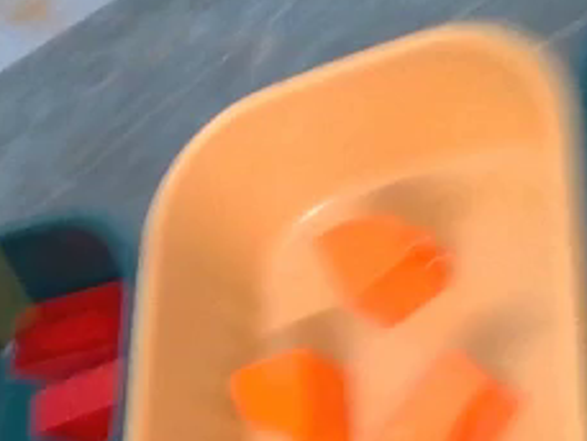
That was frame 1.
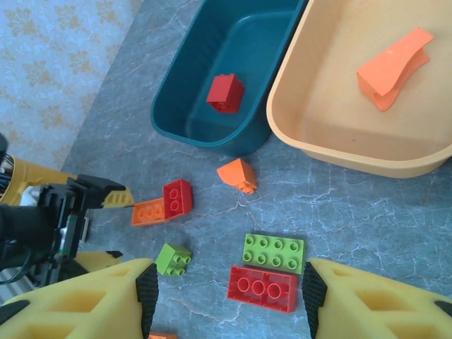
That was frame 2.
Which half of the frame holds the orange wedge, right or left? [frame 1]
right
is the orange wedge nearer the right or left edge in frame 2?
right
